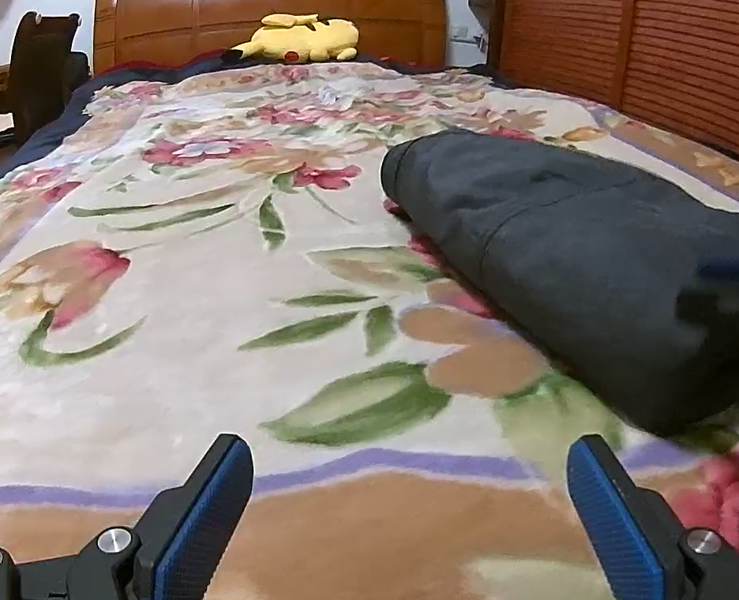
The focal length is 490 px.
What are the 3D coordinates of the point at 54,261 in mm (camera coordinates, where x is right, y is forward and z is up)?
(-283, 370, 36)

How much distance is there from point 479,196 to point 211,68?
4.650ft

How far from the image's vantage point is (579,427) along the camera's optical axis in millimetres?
212

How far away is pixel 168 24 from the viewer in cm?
145.5

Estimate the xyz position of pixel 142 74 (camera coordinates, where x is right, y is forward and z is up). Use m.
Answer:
(-0.768, 1.378, 0.749)

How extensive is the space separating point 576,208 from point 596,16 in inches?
47.50

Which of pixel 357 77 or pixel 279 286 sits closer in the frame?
pixel 279 286

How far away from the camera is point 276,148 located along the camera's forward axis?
0.687 m

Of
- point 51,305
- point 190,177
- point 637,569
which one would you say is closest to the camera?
point 637,569

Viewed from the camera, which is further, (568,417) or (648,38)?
(648,38)

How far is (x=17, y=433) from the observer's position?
0.644 ft

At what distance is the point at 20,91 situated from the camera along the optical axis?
89.5cm

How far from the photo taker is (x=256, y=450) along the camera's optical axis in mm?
207

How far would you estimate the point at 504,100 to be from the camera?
3.418 feet

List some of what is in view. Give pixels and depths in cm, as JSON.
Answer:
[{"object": "bed", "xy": [27, 355], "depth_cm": 25.8}, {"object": "yellow plush toy", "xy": [299, 35], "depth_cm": 147.5}]

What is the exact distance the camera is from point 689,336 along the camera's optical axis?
0.595ft

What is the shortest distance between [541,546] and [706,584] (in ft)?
0.368

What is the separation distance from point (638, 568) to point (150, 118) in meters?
1.145
